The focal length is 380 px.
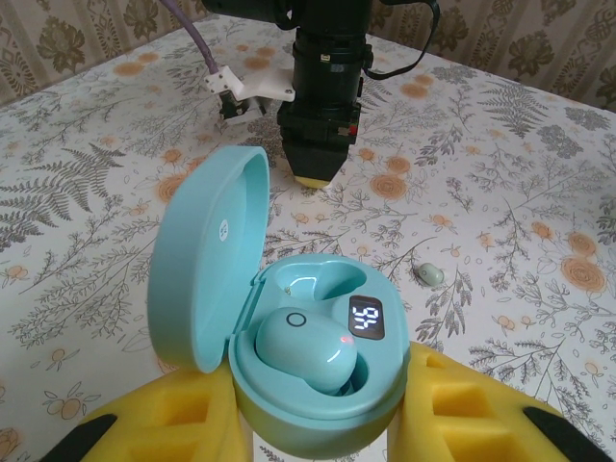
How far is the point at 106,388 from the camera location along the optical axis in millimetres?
256

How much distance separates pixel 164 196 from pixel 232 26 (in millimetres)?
419

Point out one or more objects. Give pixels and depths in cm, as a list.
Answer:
- dark display (364, 319): 8.9 cm
- charging case (327, 414): 6.6 cm

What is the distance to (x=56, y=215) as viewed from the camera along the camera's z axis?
35.0 centimetres

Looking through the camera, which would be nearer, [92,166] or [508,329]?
[508,329]

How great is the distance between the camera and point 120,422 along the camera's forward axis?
6.1 centimetres

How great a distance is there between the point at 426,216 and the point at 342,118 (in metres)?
0.14

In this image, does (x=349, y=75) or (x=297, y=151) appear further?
(x=297, y=151)

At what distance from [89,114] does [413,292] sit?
1.407ft

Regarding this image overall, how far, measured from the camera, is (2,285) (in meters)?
0.30

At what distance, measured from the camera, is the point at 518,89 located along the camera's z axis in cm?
57.2

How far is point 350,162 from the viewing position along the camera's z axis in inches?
16.94

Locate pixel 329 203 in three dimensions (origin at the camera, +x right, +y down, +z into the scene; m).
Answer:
(0.019, -0.029, 0.385)

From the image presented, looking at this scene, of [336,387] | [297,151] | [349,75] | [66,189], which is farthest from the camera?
[66,189]

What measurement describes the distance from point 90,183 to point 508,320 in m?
0.41

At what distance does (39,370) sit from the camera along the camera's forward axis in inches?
10.25

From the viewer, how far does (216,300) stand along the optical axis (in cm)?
8.7

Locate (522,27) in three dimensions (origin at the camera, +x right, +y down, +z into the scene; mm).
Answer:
(335, -325, 590)
